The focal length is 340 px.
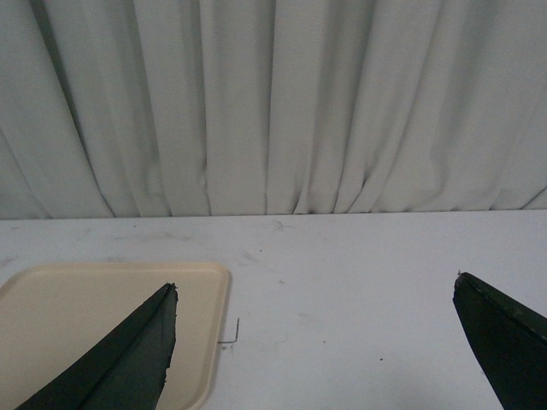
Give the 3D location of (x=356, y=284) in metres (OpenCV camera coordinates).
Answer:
(0.117, 0.107, 0.480)

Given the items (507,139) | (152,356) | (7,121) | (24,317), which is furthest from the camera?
(507,139)

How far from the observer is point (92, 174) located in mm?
566

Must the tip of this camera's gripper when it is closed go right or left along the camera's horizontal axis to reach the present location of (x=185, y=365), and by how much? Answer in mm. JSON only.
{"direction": "left", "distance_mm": 105}

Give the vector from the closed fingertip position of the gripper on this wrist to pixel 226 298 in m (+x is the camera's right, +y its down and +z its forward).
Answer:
(-0.072, 0.098, 0.355)

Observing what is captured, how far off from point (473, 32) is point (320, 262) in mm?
394

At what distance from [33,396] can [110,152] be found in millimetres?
541

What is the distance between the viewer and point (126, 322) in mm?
80

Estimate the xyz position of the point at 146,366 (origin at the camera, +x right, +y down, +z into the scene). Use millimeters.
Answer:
(-30, 37, 79)

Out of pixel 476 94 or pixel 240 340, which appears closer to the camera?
pixel 240 340

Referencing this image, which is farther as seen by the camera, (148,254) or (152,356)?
(148,254)

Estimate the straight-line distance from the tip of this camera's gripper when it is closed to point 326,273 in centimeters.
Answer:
41.3

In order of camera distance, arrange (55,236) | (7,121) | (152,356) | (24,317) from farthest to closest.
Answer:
(55,236)
(7,121)
(24,317)
(152,356)

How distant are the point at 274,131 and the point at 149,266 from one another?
10.90 inches

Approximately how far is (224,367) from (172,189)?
0.32 m

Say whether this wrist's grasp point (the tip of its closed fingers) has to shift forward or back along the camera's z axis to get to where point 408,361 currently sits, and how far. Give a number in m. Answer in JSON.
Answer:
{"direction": "forward", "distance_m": 0.276}

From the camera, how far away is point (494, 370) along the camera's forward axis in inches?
3.32

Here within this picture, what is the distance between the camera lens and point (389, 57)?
461 mm

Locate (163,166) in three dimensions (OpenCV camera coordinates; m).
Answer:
(-0.178, -0.069, 0.547)

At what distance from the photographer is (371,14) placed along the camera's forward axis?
1.475 feet

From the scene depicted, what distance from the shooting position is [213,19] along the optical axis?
42.8 centimetres

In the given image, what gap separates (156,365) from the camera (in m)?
0.09

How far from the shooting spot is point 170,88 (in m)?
0.47

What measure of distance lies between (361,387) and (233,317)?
170 mm

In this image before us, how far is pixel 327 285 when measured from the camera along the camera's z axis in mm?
480

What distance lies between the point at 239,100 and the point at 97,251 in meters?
0.33

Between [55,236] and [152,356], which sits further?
[55,236]
